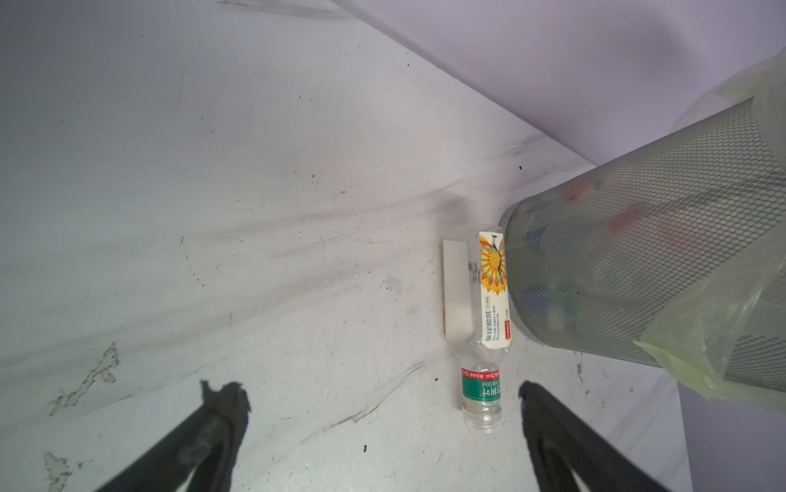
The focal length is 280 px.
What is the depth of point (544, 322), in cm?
34.4
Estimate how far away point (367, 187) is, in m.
0.320
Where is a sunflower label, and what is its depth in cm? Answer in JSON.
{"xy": [495, 316], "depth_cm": 28.7}
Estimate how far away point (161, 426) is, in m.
0.205
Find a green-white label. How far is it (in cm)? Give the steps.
Pixel: (479, 383)
Edge pixels: (462, 385), (499, 385)
Span in pixels = 499 − 462 = 37 px
Real span ≈ 3.7 cm
Distance from the camera = focal length × real span / span in pixels = 280 × 3.7 / 37 = 28.0 cm
